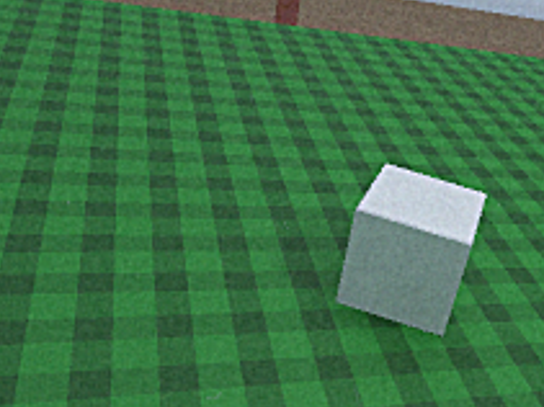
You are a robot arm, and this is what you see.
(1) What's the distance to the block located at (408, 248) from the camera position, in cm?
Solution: 27.7 cm
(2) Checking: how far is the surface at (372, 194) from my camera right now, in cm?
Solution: 29.0 cm
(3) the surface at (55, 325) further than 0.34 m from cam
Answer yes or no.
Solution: no
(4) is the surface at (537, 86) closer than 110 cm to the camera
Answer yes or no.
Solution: yes
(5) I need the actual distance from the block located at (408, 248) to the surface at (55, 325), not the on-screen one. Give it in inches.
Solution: 5.3 in
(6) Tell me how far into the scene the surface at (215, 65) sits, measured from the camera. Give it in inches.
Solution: 21.1 in
